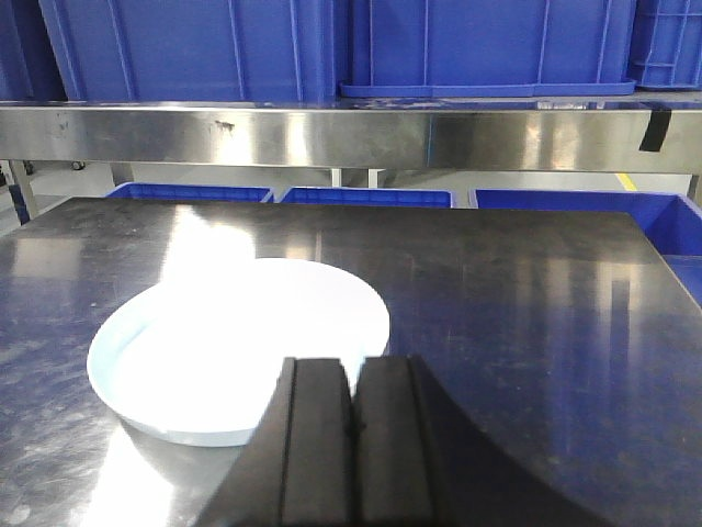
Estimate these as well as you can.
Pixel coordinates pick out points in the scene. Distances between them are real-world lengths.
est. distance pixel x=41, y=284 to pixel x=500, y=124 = 16.9in
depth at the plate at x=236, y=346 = 14.4in
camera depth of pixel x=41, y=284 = 18.0in
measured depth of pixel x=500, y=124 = 20.1in
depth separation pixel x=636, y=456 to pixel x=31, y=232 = 11.2in
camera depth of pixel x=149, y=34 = 24.7in
